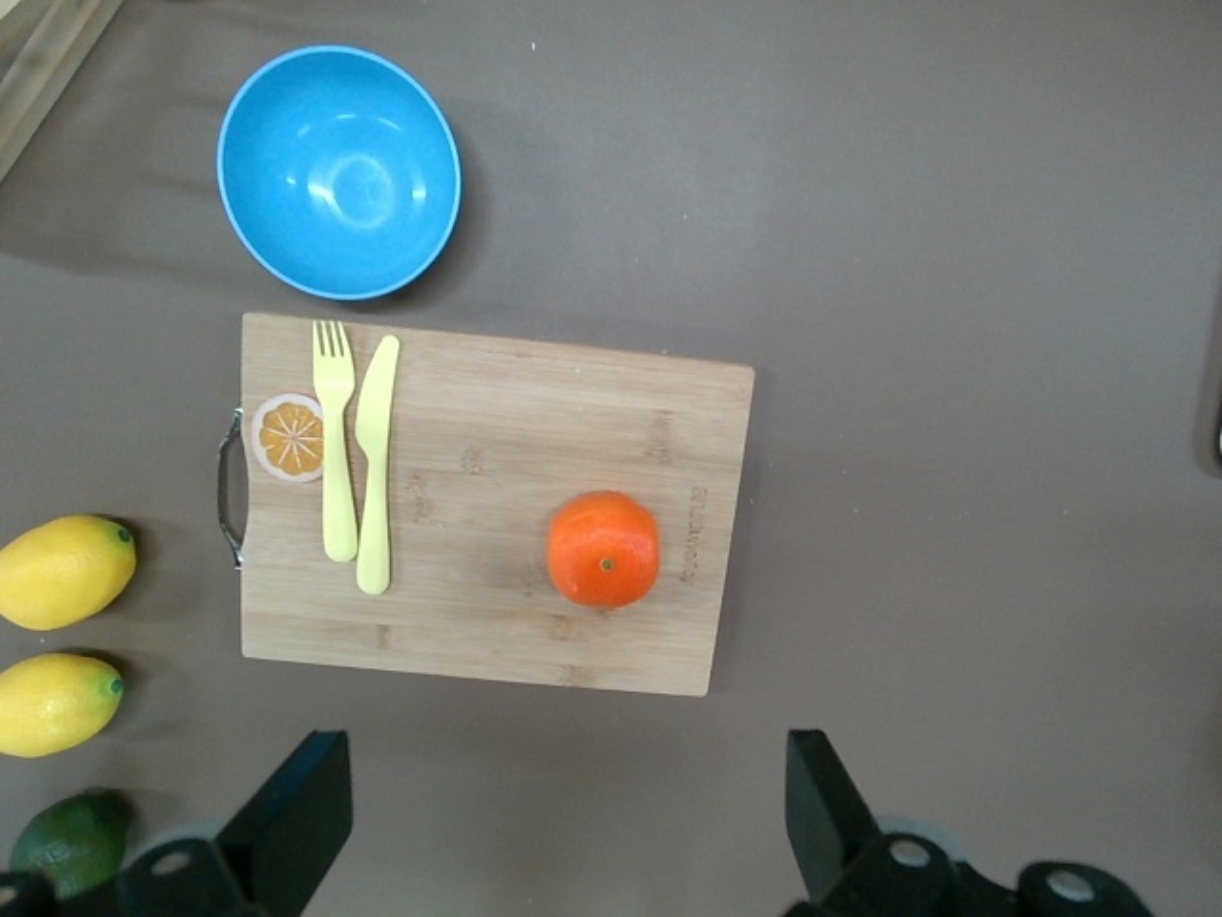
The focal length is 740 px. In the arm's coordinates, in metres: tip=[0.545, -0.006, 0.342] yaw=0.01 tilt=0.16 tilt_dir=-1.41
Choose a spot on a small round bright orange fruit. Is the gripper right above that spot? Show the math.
Small round bright orange fruit: pixel (604, 558)
Spot straight below the gripper: (588, 438)
Error right in the image: about 0.008 m
Error up in the image: about -0.061 m
Image right, in the arm's axes = (cos(yaw), sin(yaw)) = (cos(0.01), sin(0.01)) = (1.000, 0.010)
Image up, in the arm's axes = (-sin(yaw), cos(yaw)) = (-0.010, 1.000)
Move = error right * image right + error up * image up = 0.008 * (1.000, 0.010) + (-0.061) * (-0.010, 1.000) = (0.009, -0.061) m
Target = tip + move = (0.545, -0.006) + (0.009, -0.061) = (0.554, -0.067) m
Length of the move = sqrt(0.009^2 + (-0.061)^2) = 0.062 m
Lined up (within 0.02 m)? 0.062 >= 0.02, so no
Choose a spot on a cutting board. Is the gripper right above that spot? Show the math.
Cutting board: pixel (506, 428)
Spot straight below the gripper: (588, 438)
Error right in the image: about -0.054 m
Error up in the image: about 0.009 m
Image right, in the arm's axes = (cos(yaw), sin(yaw)) = (cos(0.01), sin(0.01)) = (1.000, 0.010)
Image up, in the arm's axes = (-sin(yaw), cos(yaw)) = (-0.010, 1.000)
Move = error right * image right + error up * image up = -0.054 * (1.000, 0.010) + 0.009 * (-0.010, 1.000) = (-0.054, 0.008) m
Target = tip + move = (0.545, -0.006) + (-0.054, 0.008) = (0.491, 0.002) m
Length of the move = sqrt((-0.054)^2 + 0.008^2) = 0.055 m
Lined up (within 0.02 m)? 0.055 >= 0.02, so no
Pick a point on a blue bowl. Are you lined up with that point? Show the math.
Blue bowl: pixel (337, 151)
Spot straight below the gripper: (588, 438)
Error right in the image: about -0.146 m
Error up in the image: about 0.181 m
Image right, in the arm's axes = (cos(yaw), sin(yaw)) = (cos(0.01), sin(0.01)) = (1.000, 0.010)
Image up, in the arm's axes = (-sin(yaw), cos(yaw)) = (-0.010, 1.000)
Move = error right * image right + error up * image up = -0.146 * (1.000, 0.010) + 0.181 * (-0.010, 1.000) = (-0.148, 0.180) m
Target = tip + move = (0.545, -0.006) + (-0.148, 0.180) = (0.397, 0.174) m
Length of the move = sqrt((-0.148)^2 + 0.180^2) = 0.233 m
Lined up (within 0.02 m)? 0.233 >= 0.02, so no
